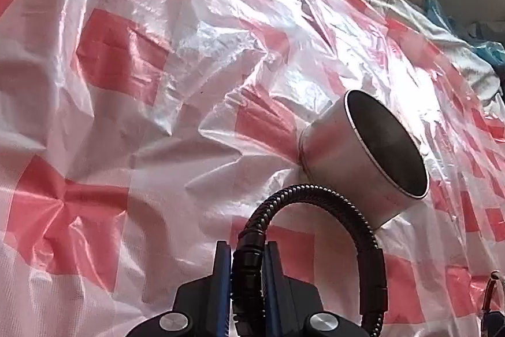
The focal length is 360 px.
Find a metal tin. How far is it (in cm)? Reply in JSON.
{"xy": [357, 150], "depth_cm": 21.6}
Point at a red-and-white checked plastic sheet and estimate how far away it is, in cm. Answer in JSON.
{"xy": [52, 66], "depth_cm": 15.9}
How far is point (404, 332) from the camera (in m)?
0.213
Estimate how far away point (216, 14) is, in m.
0.271
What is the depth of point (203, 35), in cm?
24.6
